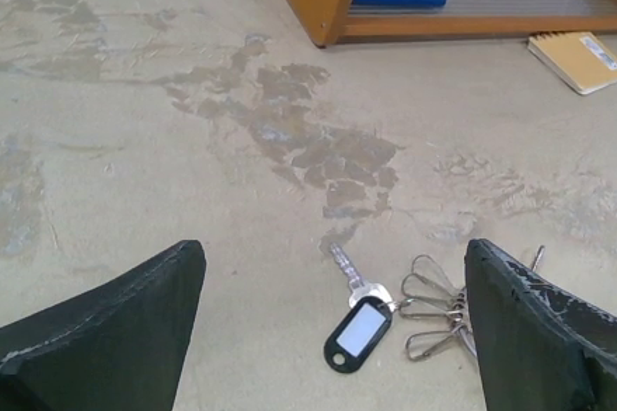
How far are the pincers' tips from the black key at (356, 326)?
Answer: 16.0 centimeters
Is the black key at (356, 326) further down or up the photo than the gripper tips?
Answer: down
